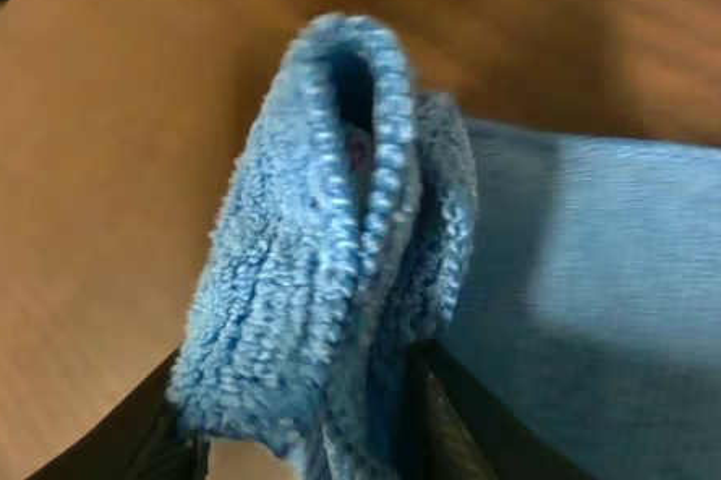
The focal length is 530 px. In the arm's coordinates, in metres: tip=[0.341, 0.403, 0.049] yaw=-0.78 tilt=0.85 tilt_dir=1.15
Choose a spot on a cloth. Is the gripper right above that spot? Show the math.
Cloth: pixel (332, 276)
Going straight down, the gripper lands at: (300, 380)
Error right in the image ≈ 0.011 m
Error up in the image ≈ 0.015 m
Image right, in the arm's axes = (cos(yaw), sin(yaw)) = (cos(-0.78), sin(-0.78)) = (0.711, -0.703)
Image up, in the arm's axes = (-sin(yaw), cos(yaw)) = (0.703, 0.711)
Move = error right × image right + error up × image up = 0.011 × (0.711, -0.703) + 0.015 × (0.703, 0.711) = (0.018, 0.003) m
Goal = tip + move = (0.341, 0.403) + (0.018, 0.003) = (0.359, 0.406) m
Distance to move = √(0.018² + 0.003²) = 0.018 m
Lined up (within 0.02 m)? 0.018 < 0.02, so yes
